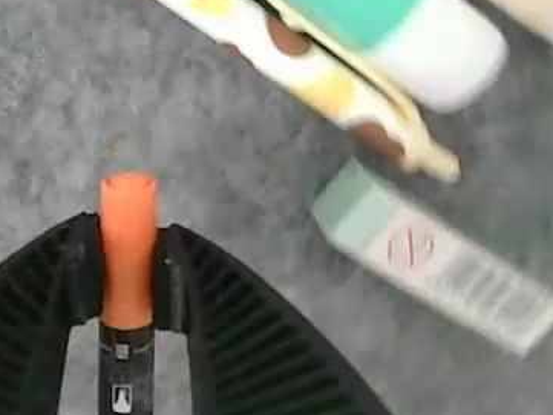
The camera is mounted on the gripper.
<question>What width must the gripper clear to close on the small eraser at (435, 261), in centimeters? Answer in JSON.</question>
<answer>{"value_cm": 1.8}</answer>
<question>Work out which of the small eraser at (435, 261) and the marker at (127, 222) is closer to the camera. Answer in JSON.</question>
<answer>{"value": "marker"}</answer>
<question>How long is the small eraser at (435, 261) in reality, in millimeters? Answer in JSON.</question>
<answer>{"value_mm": 61}</answer>
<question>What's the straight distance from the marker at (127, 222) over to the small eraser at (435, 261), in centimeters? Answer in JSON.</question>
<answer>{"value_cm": 7.5}</answer>
